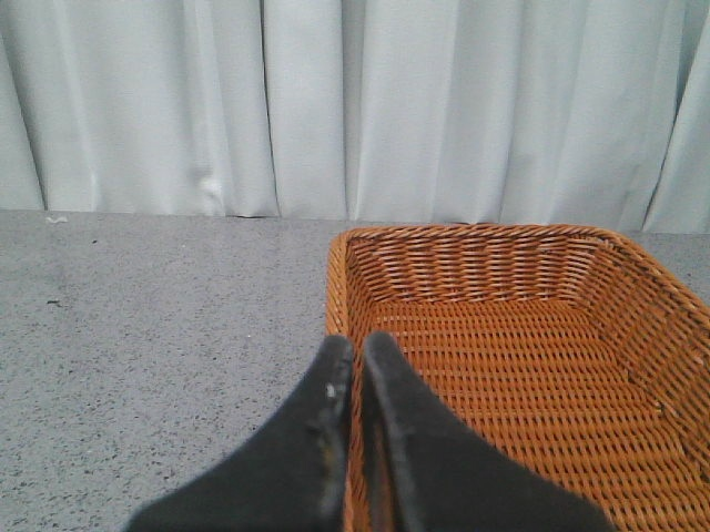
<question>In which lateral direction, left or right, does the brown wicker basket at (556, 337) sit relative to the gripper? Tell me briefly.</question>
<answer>Right, judging by the image.</answer>
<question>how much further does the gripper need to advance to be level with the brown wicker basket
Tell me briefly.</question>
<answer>About 262 millimetres along the axis.</answer>
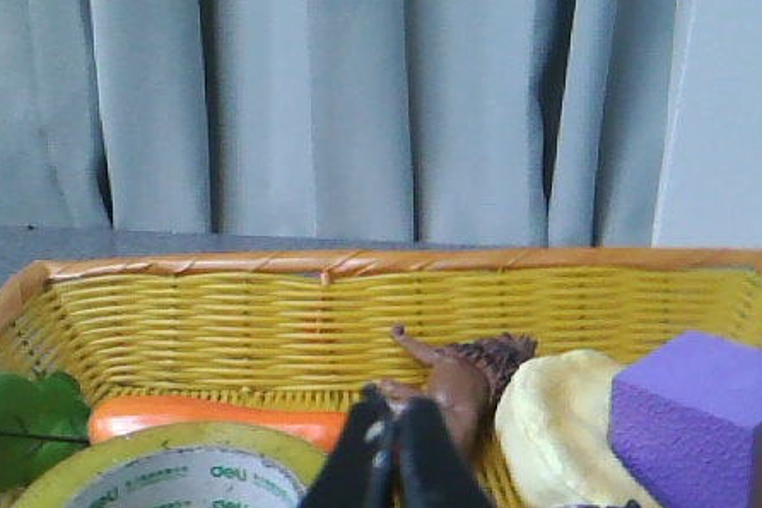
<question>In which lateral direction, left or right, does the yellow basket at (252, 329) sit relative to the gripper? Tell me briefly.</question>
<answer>Left, judging by the image.</answer>
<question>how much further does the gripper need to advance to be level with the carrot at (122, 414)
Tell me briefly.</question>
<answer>About 201 millimetres along the axis.</answer>
